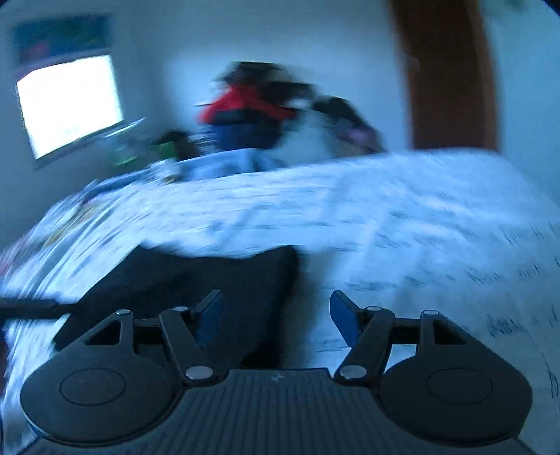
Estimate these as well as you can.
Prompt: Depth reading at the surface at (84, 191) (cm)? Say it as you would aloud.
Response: one hundred thirty-one centimetres

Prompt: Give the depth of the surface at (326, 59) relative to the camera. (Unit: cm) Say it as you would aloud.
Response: one hundred eighty-three centimetres

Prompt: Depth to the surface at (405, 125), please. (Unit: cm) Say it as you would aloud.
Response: one hundred ninety centimetres

